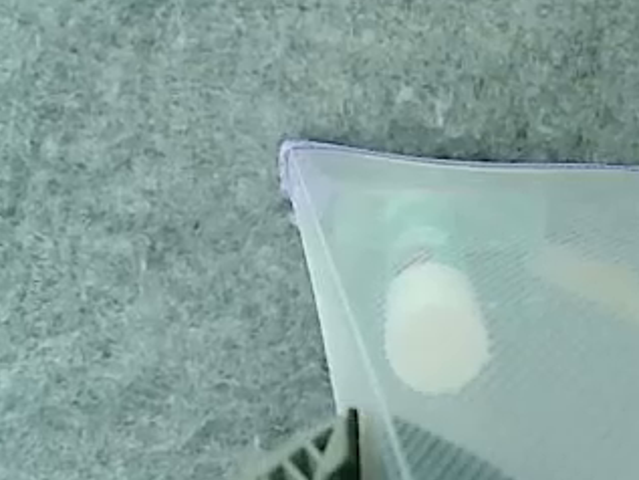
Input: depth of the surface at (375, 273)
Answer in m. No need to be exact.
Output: around 0.21 metres
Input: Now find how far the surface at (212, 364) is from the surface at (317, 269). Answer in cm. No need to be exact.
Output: around 4 centimetres
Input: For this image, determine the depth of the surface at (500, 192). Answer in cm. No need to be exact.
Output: around 22 centimetres
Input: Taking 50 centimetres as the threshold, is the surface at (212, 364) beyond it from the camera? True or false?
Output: false
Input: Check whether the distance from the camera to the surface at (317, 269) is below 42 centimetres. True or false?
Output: true
